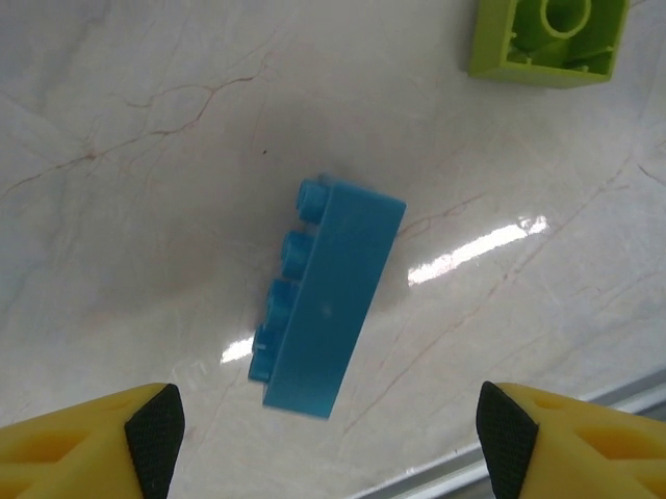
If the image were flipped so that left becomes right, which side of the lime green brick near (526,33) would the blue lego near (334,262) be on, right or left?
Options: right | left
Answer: right
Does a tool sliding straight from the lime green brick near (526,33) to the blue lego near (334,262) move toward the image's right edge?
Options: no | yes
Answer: no
